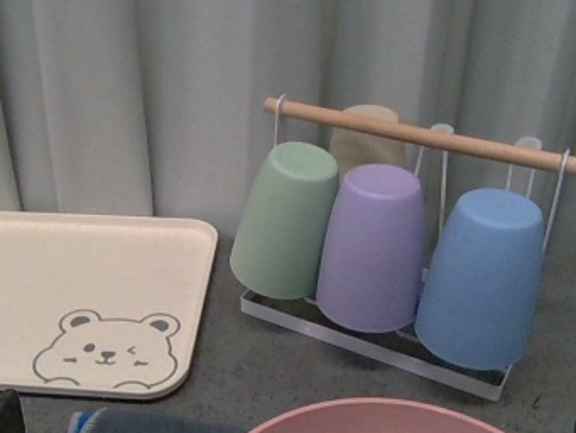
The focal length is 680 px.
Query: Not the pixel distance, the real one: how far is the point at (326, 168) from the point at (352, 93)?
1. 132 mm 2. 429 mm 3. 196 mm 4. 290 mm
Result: 3. 196 mm
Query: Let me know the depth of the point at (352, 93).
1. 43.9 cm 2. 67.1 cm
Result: 2. 67.1 cm
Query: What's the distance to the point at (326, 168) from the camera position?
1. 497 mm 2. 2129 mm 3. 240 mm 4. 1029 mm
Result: 1. 497 mm
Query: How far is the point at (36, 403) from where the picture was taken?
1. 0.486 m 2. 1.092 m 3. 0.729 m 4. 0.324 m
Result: 1. 0.486 m
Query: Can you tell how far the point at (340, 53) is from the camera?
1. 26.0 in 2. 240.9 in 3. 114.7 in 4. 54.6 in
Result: 1. 26.0 in
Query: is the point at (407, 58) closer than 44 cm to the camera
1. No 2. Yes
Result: 1. No
